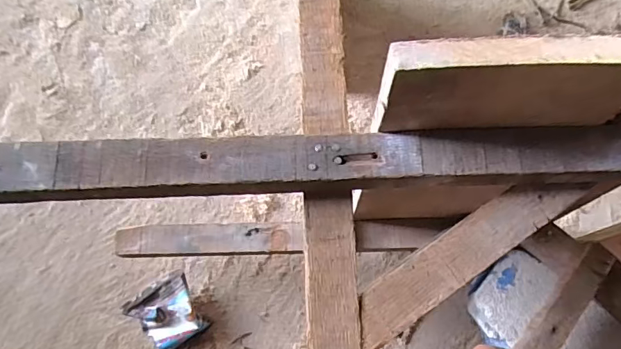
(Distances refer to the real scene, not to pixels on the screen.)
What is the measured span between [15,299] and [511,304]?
0.527 m

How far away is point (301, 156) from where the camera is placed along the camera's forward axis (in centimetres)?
26.9

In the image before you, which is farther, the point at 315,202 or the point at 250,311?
the point at 250,311

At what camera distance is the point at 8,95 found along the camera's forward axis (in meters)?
0.610

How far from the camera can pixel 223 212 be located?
1.825 ft

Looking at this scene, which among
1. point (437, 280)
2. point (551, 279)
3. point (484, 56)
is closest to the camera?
point (484, 56)

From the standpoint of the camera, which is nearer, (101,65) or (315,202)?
(315,202)

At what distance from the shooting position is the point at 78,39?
2.088 ft

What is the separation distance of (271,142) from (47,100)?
1.509 feet

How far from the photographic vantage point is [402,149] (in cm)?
26.9

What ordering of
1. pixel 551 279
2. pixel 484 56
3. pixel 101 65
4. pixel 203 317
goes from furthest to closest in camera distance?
1. pixel 101 65
2. pixel 203 317
3. pixel 551 279
4. pixel 484 56

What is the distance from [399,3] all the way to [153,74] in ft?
1.133

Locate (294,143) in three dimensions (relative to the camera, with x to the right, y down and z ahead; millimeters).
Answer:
(-9, -18, 271)

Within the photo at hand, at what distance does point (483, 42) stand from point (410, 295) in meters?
0.143

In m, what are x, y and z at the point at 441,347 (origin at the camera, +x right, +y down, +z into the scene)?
(0.146, 0.193, 0.503)

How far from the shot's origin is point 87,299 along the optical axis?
52.5cm

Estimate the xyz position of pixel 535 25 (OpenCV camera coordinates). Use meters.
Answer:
(0.313, -0.206, 0.640)

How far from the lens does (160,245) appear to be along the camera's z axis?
461mm

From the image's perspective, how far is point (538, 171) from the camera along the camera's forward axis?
263 mm

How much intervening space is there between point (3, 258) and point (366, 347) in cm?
47.0

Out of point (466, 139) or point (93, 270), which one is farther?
point (93, 270)

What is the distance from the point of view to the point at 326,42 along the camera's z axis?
320mm

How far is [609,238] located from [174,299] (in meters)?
0.431
